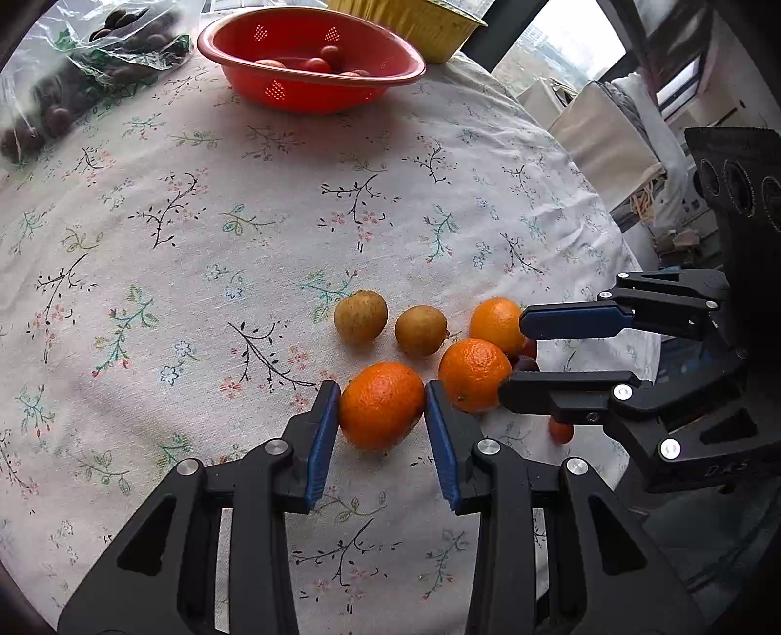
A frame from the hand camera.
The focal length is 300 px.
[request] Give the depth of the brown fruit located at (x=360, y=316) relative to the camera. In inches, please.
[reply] 5.4 inches
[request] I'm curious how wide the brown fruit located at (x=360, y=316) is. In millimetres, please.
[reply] 27 millimetres
